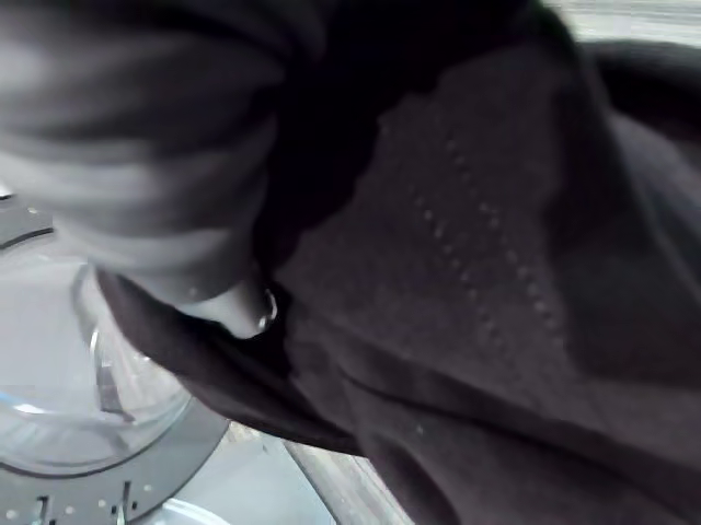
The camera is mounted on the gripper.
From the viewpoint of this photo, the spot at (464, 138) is 0.07 metres away.
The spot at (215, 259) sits 0.08 metres from the camera.
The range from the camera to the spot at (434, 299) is 0.07 metres.
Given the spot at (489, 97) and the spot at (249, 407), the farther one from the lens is the spot at (249, 407).
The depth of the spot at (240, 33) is 0.05 metres.
